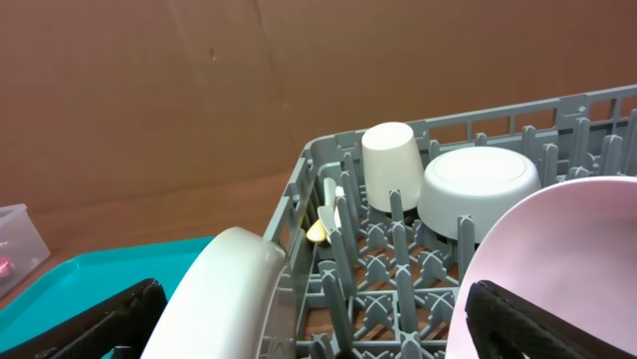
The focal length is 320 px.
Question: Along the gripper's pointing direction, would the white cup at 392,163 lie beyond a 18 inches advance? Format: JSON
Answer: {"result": false}

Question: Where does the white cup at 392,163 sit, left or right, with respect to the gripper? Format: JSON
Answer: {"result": "right"}

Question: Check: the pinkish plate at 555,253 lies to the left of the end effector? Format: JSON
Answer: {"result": false}

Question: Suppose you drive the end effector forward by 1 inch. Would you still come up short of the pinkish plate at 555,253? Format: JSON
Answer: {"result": true}

